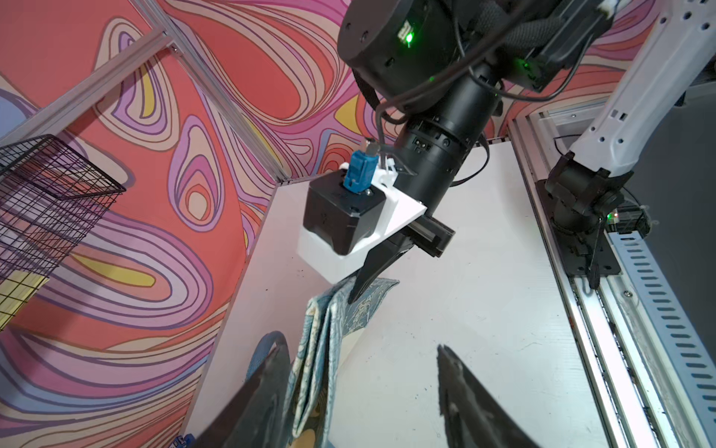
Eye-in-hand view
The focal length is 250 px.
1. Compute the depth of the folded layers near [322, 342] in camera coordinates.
6.0 inches
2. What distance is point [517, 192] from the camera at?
21.1 inches
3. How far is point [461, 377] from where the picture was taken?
2.9 inches
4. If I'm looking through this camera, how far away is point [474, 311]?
17.3 inches
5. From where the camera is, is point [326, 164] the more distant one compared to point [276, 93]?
yep
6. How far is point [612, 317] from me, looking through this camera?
14.6 inches
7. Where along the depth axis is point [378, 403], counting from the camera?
16.4 inches
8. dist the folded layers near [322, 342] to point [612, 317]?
18.1 inches
